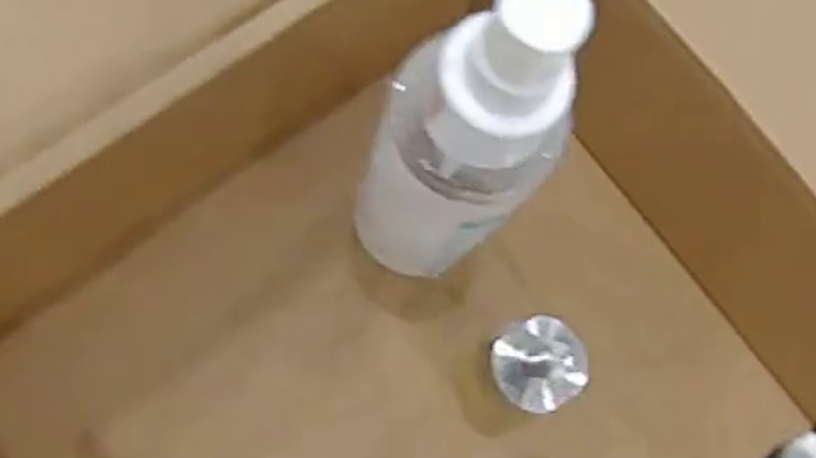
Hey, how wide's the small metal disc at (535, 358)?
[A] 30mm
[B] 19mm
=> A
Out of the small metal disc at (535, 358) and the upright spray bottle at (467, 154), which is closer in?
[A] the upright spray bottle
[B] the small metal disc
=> A
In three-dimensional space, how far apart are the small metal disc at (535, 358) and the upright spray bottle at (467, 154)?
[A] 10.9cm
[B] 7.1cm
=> A
